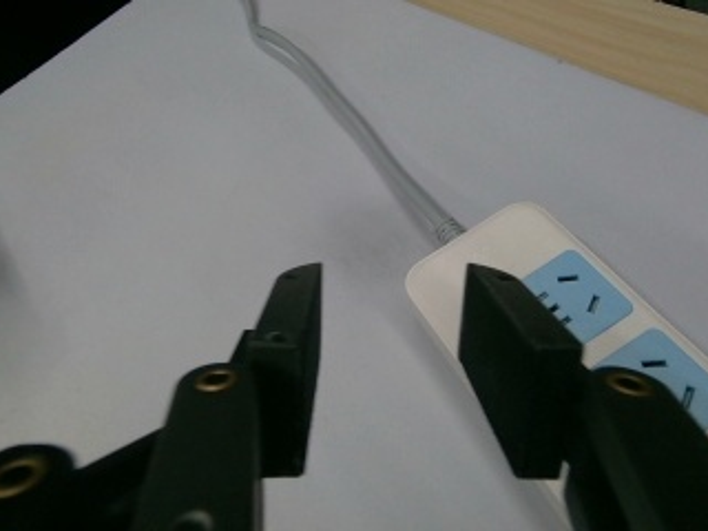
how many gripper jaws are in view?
There are two gripper jaws in view.
Find the distance between the spot located at (x=494, y=237) and the camera. Measure in cm.
20.6
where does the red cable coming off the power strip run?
The cable is grey, not red, and it runs toward the top of the photo.
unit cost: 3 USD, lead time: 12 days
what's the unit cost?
The unit cost is 3 USD.
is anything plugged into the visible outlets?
No, nothing is plugged into the visible outlets.
